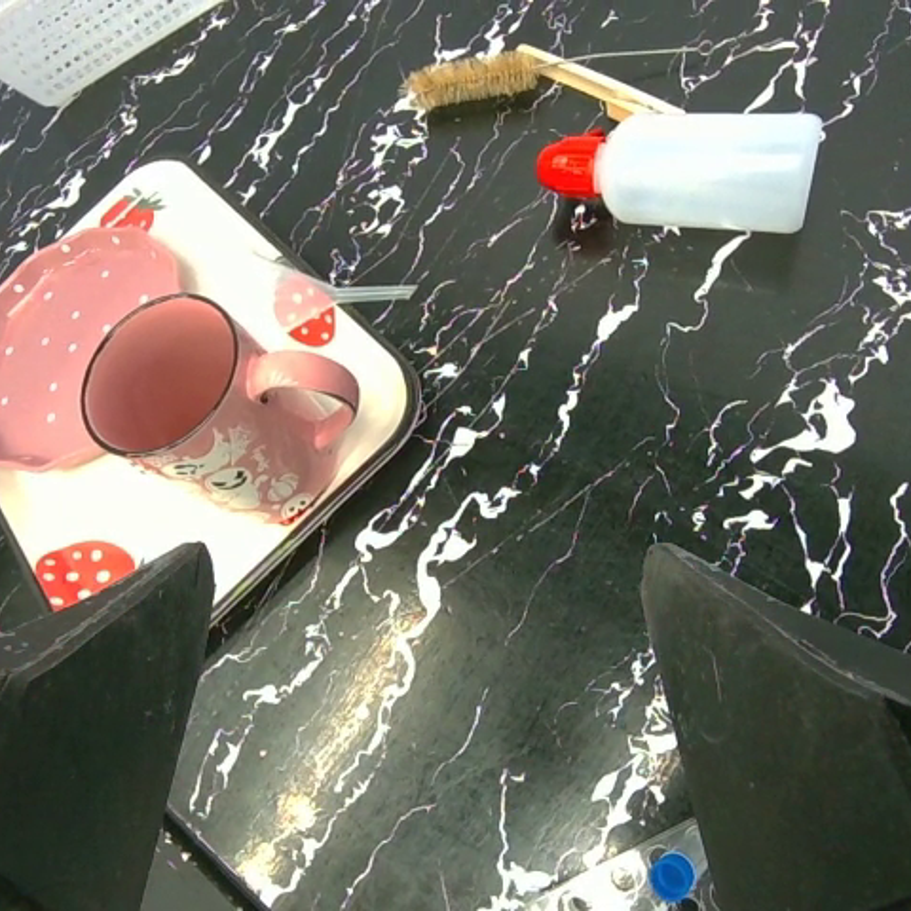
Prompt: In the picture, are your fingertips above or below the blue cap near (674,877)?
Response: Above

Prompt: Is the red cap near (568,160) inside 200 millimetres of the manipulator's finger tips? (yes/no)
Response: No

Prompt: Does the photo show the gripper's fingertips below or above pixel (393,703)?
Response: Above

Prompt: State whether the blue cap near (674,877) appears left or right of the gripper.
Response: Right

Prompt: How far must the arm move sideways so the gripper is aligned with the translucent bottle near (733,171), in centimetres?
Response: Right by 16 centimetres

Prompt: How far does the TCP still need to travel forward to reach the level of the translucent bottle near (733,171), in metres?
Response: About 0.28 metres

